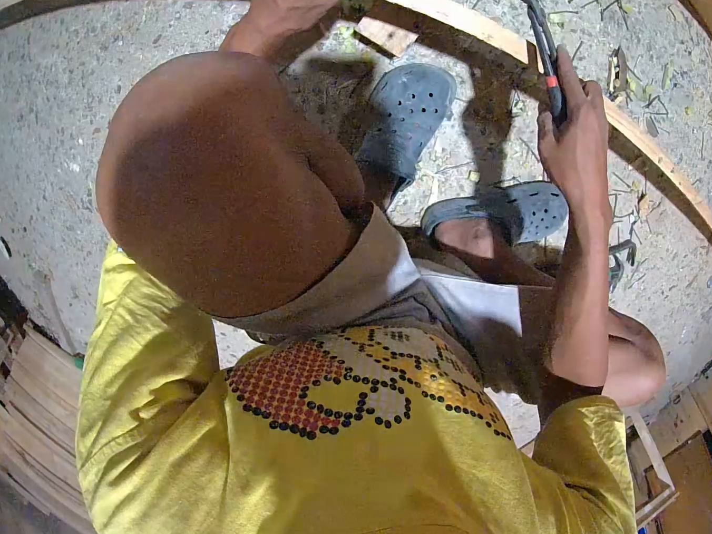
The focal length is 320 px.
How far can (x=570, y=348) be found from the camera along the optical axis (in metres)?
0.291

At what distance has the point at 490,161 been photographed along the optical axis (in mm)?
534

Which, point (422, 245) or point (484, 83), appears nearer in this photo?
point (484, 83)

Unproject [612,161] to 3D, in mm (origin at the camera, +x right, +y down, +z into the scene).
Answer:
(541, -220, 500)

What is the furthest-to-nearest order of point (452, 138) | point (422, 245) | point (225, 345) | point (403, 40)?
point (225, 345), point (422, 245), point (452, 138), point (403, 40)

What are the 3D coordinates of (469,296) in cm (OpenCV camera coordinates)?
(15.5, 4.2, 42.5)

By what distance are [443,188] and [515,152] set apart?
0.511ft

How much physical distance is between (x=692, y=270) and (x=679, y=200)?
0.399 m

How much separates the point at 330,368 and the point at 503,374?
291 mm

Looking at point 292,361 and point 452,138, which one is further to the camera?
point 452,138

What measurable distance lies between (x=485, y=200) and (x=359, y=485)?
527mm

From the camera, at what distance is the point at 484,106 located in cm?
47.6

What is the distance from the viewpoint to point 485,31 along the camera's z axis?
246 millimetres

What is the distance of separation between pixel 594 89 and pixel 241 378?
0.428m

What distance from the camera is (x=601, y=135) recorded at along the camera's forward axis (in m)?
0.225

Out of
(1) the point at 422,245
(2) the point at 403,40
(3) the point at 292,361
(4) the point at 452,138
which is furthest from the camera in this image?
(1) the point at 422,245

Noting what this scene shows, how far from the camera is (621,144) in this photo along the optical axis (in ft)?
1.566

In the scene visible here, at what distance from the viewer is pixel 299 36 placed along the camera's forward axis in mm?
417

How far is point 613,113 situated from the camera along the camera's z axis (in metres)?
0.287

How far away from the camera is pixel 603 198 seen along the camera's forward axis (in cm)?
24.2

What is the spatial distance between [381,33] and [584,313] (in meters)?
0.426

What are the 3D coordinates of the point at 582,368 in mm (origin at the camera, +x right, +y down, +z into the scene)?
(245, 117, 279)
